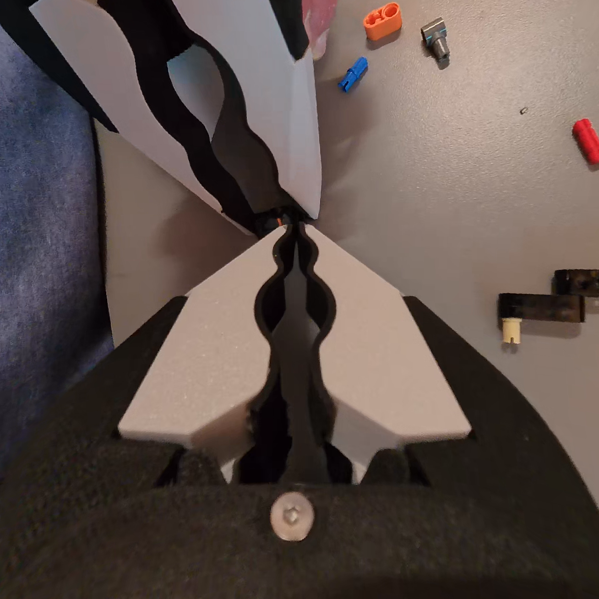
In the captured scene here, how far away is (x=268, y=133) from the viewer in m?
0.115

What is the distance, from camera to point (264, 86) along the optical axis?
4.06 inches

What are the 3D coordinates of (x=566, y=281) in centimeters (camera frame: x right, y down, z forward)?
(8.3, -0.7, 11.5)

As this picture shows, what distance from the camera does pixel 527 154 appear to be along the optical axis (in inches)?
5.00

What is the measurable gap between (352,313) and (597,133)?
0.359ft

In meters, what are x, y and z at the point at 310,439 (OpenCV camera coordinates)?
(0.004, 0.053, 0.151)

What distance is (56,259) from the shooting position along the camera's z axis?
179 millimetres

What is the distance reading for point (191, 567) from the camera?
4.8cm

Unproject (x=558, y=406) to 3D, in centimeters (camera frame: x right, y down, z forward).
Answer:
(8.2, 3.2, 12.1)

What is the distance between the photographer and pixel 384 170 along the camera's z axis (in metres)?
0.146

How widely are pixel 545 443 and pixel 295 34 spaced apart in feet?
0.351

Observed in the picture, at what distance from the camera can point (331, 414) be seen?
7.4 centimetres

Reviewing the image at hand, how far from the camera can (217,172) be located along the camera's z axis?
0.463 feet

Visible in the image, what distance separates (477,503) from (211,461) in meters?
0.041

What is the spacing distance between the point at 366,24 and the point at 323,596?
18.2cm

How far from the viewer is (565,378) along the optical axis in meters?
0.121
